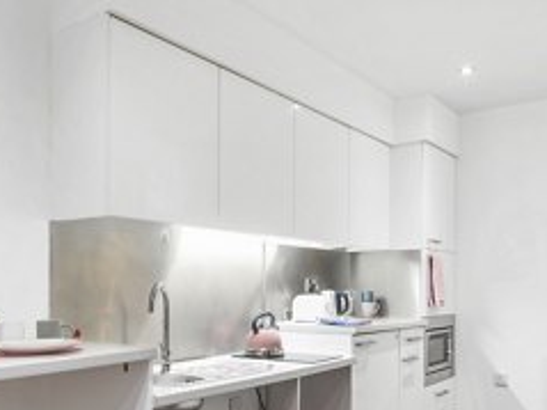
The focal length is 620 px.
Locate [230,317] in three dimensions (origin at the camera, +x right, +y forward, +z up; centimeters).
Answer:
(-25, 343, -65)

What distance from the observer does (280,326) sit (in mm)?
3576

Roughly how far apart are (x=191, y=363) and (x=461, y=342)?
2.48 meters

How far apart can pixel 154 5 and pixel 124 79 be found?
0.36 meters

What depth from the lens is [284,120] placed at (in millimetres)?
3430

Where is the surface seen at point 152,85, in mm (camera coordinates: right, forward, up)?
(-505, 2615, 476)

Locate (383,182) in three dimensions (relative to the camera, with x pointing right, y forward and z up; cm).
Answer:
(77, 443, 14)

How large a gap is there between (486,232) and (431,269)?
662 millimetres

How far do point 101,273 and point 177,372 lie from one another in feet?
1.91

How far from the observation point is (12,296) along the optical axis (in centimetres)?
236

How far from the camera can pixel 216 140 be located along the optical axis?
2.94 m

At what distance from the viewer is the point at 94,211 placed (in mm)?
2395

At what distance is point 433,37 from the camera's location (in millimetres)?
3551

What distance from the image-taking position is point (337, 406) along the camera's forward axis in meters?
3.26

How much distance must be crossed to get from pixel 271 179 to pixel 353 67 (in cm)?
115

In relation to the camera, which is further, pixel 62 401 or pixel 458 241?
pixel 458 241

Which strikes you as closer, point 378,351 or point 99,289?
point 99,289

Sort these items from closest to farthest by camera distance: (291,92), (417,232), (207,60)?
(207,60) → (291,92) → (417,232)

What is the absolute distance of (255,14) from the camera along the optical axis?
10.6ft

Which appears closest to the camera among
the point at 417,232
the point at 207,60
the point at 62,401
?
the point at 62,401

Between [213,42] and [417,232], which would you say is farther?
[417,232]

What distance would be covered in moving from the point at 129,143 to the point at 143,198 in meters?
0.22

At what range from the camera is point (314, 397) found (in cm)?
335
